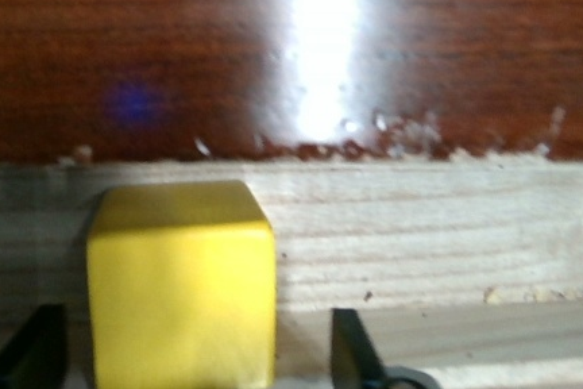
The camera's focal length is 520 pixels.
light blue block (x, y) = Not in the image
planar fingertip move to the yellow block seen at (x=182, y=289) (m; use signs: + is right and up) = -0.003, 0.024
